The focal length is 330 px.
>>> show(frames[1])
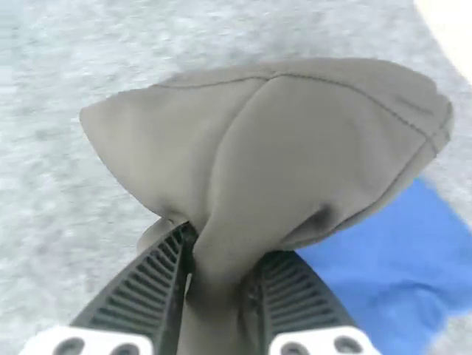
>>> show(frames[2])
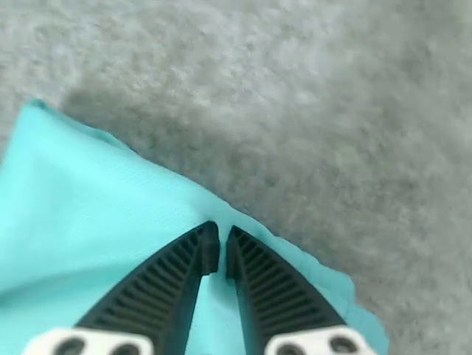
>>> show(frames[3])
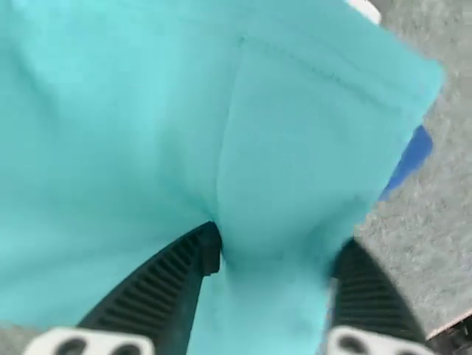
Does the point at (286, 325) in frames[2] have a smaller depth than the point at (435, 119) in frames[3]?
yep
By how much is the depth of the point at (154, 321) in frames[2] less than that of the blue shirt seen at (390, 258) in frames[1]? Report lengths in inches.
6.7 inches
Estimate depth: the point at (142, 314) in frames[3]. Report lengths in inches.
3.3 inches
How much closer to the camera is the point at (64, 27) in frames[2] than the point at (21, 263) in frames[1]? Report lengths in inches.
5.1 inches
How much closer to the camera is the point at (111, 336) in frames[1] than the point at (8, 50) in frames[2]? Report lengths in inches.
2.4 inches
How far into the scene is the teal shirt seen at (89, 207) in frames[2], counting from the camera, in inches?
5.3 inches
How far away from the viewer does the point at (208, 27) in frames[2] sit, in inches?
5.5 inches
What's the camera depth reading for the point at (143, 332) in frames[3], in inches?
3.1 inches
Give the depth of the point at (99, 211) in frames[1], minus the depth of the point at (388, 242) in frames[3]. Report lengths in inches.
2.0 inches
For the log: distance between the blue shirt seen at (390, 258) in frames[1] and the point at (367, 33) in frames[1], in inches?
8.9 inches
